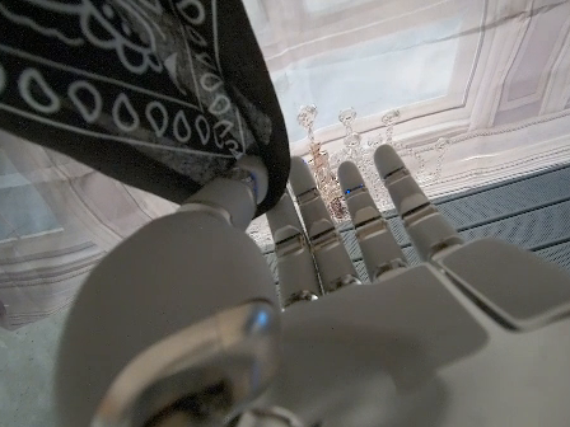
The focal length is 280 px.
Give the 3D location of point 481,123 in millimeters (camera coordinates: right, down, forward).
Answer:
(276, -115, 375)

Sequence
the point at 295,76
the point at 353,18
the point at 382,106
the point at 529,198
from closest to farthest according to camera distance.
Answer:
the point at 353,18 < the point at 295,76 < the point at 382,106 < the point at 529,198

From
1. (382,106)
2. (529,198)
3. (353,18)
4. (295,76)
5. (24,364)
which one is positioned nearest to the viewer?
(353,18)

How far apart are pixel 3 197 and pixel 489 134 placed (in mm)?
677

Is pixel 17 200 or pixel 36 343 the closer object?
pixel 17 200

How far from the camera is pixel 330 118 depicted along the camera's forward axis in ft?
1.171

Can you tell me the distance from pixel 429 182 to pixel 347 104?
0.201 m

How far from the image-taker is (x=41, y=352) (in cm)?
85.9

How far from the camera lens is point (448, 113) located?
36.3 cm

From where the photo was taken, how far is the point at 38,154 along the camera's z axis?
0.364 metres

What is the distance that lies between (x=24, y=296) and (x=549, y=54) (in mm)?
842

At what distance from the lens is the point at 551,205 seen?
1.242 meters

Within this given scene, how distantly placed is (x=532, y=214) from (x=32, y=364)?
1.926m

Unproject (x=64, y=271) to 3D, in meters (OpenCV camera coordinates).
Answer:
(-0.338, 0.082, 0.468)

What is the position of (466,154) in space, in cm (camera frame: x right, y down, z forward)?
(27.9, -8.3, 41.2)

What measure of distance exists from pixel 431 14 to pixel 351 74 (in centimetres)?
9.1

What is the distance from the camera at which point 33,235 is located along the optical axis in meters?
0.438

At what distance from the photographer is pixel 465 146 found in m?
0.403

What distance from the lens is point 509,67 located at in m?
0.319

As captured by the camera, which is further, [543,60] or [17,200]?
[17,200]

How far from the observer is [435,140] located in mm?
394

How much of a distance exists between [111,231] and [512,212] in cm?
158.8

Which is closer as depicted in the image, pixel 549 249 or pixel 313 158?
pixel 313 158
